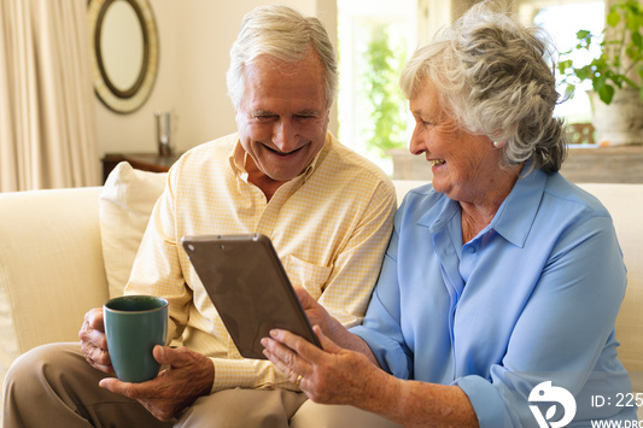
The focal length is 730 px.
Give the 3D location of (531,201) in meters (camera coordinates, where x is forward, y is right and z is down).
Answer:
(1.25, 0.36, -0.02)

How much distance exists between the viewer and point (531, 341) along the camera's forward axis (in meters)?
1.12

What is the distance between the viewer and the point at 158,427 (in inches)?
54.8

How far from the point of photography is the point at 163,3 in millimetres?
5110

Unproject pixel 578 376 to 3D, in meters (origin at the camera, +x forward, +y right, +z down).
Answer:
(1.12, 0.39, 0.25)

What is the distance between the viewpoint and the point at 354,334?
132cm

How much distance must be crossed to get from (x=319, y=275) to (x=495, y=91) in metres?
0.50

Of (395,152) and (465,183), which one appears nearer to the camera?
(465,183)

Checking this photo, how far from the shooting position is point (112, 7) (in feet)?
15.0

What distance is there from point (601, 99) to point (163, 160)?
2.41m

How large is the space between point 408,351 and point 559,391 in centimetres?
33

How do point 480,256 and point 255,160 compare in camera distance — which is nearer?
point 480,256

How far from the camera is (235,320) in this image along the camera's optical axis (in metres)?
1.13

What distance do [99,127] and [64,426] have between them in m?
3.45

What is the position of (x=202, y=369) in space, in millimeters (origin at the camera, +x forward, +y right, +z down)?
(1254, -205, 268)

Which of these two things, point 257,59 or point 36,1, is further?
point 36,1

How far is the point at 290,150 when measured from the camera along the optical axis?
144cm

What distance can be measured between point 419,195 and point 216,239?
568 mm

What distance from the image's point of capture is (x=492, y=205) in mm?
1313

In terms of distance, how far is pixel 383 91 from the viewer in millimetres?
7845

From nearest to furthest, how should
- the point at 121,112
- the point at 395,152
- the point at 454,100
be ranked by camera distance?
the point at 454,100, the point at 395,152, the point at 121,112

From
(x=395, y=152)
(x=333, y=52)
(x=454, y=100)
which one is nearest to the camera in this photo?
(x=454, y=100)

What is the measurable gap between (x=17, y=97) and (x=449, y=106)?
3.11 meters
